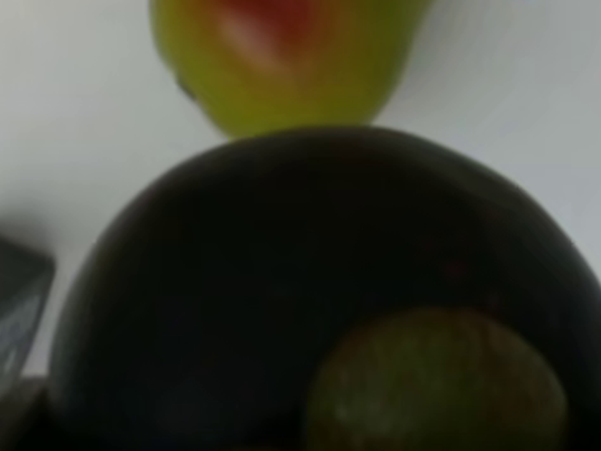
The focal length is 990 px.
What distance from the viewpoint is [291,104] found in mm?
245

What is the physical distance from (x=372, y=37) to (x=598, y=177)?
97 millimetres

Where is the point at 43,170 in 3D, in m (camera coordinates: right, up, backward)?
(-0.083, 0.018, -0.322)

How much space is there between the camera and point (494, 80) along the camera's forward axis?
302 millimetres

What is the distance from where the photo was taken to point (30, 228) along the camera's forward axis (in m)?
0.325

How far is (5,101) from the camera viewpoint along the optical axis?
1.046ft

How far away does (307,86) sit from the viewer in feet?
0.798

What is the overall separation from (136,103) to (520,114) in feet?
0.394

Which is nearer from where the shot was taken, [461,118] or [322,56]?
[322,56]

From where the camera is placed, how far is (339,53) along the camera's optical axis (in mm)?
243

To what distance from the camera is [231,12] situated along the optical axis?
9.28 inches

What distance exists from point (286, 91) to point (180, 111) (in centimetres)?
7.9

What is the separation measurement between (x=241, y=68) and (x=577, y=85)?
115mm

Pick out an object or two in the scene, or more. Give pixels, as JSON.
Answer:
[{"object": "mangosteen", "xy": [340, 314]}]

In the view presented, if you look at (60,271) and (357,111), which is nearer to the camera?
(357,111)

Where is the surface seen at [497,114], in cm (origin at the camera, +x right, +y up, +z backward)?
(6.1, 3.4, -30.4)

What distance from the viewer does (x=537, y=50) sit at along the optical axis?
29.9cm
